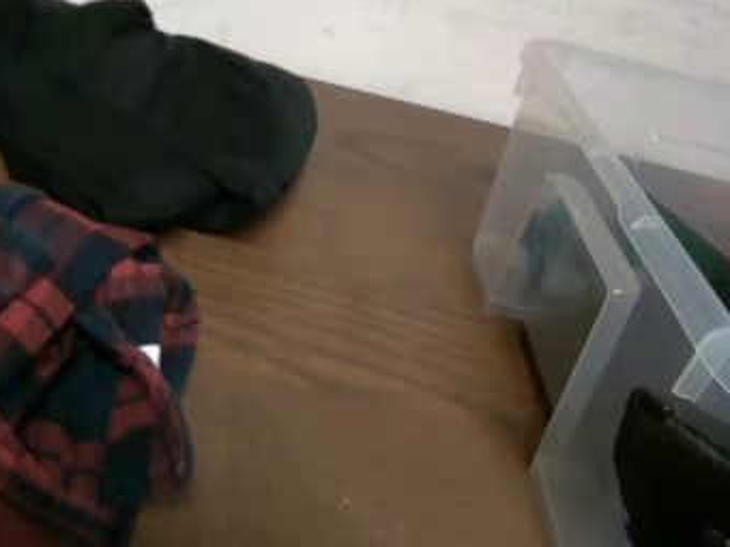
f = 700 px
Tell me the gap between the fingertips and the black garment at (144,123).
Close to 12.7 inches.
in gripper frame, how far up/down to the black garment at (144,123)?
Go 3.0 inches down.
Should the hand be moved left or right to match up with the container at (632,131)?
Right, as far as I can tell.
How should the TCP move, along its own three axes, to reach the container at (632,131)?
Shift 8.2 inches right, 3.1 inches down and 11.9 inches forward.
